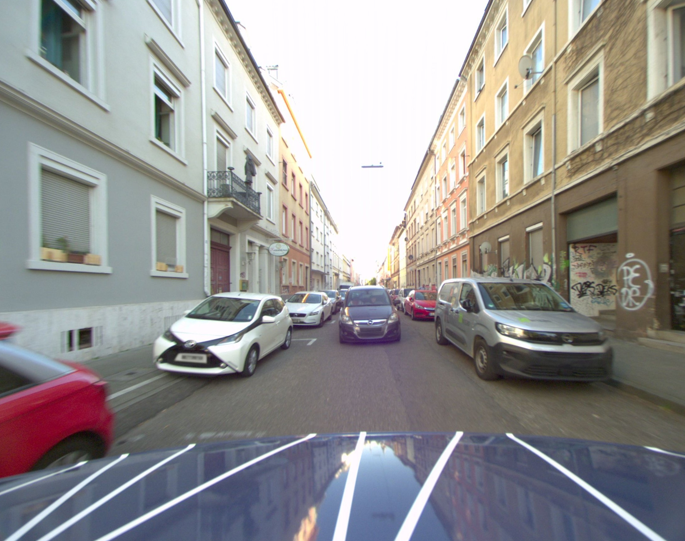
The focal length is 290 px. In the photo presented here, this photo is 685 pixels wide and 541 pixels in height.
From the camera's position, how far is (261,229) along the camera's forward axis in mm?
15475

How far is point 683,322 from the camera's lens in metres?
5.35

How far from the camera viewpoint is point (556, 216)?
8920 millimetres

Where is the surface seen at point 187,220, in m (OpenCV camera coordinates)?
(-4.75, -1.50, 9.38)

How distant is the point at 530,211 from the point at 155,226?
12.6m

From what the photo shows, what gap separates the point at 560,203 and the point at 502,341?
7320 mm

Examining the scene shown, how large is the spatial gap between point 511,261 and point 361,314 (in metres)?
8.16

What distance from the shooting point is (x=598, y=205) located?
736 centimetres

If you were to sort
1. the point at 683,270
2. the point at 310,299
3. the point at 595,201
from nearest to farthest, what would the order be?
1. the point at 683,270
2. the point at 595,201
3. the point at 310,299

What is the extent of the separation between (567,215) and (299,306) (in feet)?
32.6

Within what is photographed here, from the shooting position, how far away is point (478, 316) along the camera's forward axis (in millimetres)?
4937

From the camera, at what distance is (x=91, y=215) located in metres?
6.47

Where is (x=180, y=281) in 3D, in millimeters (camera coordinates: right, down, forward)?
(-4791, 360, 8915)

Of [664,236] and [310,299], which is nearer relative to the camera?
[664,236]

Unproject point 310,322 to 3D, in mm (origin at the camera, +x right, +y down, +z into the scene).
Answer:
(-1176, 2059, 11027)

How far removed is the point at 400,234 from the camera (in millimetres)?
54920

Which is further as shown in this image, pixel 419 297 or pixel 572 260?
pixel 419 297

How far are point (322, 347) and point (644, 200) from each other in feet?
28.1

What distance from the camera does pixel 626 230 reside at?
6.38 meters

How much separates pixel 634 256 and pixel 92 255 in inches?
472

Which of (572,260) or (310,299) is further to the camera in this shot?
(310,299)

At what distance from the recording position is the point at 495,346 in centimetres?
411

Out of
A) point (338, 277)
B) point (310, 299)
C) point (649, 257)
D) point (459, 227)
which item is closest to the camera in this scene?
point (649, 257)
